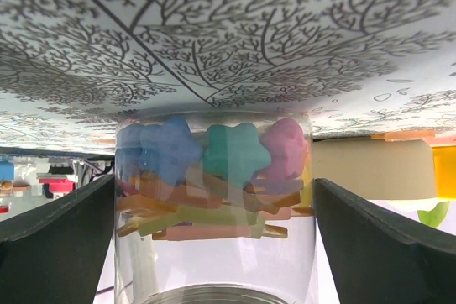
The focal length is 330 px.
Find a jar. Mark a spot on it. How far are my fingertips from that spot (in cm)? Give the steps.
Where the fingertips would meet: at (214, 182), depth ≈ 14.9 cm
Jar: at (216, 222), depth ≈ 10.7 cm
Ahead = object depth - fingertip depth = 10.7 - 14.9 = -4.2 cm
Right of the fingertips ≈ 0.1 cm
Down from the fingertips ≈ 0.8 cm
Distance = √(ahead² + right² + down²) = √((-4.2)² + 0.1² + 0.8²) = 4.3 cm
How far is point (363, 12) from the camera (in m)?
0.045
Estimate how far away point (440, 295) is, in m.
0.064
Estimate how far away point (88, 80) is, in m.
0.077
